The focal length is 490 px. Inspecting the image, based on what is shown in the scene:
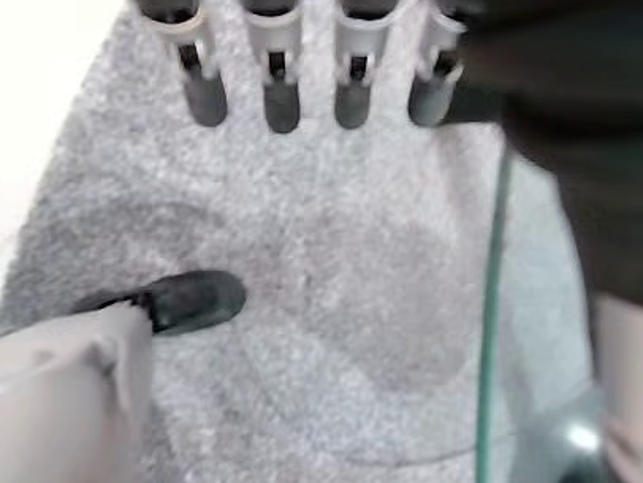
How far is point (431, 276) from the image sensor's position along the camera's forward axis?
69.4cm

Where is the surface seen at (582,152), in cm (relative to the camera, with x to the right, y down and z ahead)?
(2.5, -0.9, 4.8)

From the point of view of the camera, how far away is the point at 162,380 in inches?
24.04

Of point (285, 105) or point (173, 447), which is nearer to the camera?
point (285, 105)

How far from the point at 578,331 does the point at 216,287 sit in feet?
1.744

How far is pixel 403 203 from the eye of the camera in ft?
2.261

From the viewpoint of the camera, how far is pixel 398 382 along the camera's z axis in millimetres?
675

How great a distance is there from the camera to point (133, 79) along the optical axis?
0.612 meters

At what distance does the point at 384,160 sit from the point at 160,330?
1.190 feet

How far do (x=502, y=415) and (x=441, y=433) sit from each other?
9.7cm

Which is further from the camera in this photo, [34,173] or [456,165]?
[456,165]

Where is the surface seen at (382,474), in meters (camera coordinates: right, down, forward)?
(0.080, 0.307, 0.663)

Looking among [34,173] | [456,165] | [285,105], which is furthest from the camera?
[456,165]

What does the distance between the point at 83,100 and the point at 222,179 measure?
0.618ft

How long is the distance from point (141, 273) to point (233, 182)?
15.9 cm

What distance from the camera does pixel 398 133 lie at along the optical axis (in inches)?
27.22

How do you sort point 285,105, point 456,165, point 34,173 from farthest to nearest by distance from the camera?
1. point 456,165
2. point 34,173
3. point 285,105

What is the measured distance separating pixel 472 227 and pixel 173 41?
2.080 ft

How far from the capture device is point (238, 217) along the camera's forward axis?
63.4cm

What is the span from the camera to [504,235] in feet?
2.361

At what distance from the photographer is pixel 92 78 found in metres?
0.601

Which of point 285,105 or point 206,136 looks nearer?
point 285,105

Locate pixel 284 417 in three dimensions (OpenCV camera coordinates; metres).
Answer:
(-0.048, 0.224, 0.637)
